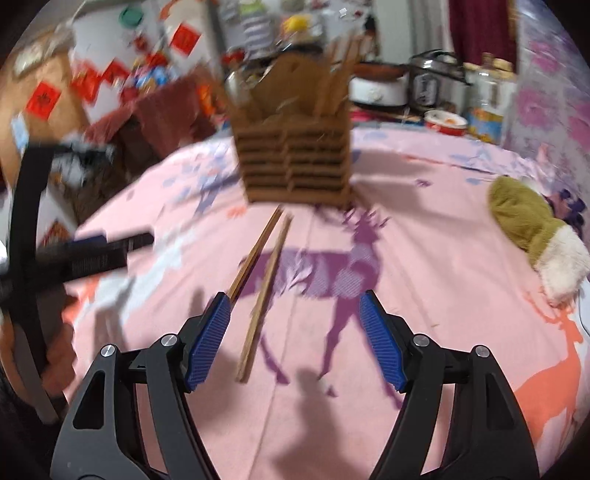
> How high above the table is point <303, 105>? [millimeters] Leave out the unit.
116
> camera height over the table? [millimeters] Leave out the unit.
164
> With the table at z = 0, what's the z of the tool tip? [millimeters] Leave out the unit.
51
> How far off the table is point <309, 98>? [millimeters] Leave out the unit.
125
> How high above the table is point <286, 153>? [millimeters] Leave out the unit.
68
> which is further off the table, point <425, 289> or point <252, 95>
point <252, 95>
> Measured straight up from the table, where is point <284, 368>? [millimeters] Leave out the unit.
0
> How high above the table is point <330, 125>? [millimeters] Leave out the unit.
101
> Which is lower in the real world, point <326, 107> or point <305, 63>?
point <326, 107>
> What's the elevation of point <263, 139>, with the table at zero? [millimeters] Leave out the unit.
87
